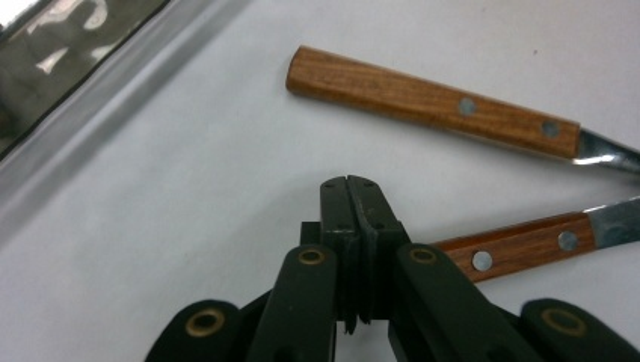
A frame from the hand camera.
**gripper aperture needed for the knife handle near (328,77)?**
0.014 meters

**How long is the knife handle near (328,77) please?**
0.096 meters

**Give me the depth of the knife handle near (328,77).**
0.112 meters

